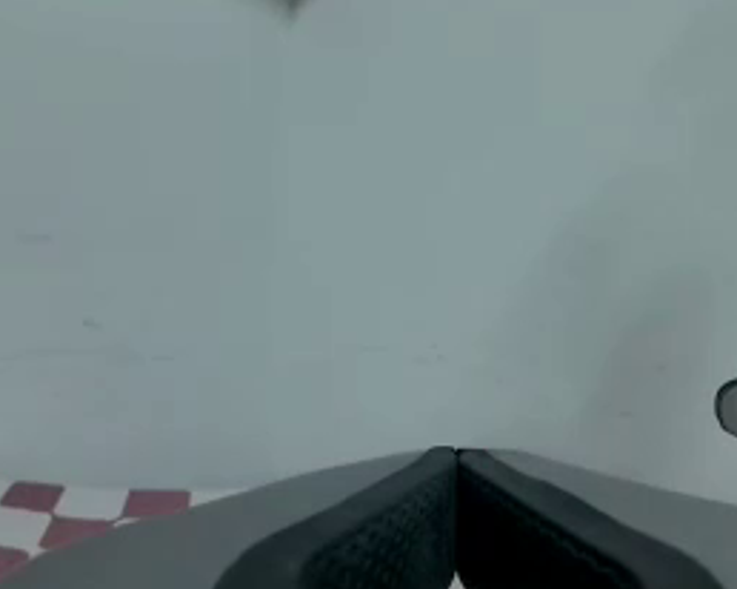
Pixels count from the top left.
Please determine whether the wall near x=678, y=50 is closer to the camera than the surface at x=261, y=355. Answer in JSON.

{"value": true}

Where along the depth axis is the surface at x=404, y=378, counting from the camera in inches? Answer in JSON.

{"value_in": 32.2}

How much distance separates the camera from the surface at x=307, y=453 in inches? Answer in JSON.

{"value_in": 39.1}

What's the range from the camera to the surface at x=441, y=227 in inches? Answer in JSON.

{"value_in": 29.0}

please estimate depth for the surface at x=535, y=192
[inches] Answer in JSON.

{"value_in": 24.9}

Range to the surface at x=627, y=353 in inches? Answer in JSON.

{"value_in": 23.0}

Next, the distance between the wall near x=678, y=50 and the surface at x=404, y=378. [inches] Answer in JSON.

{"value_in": 29.1}

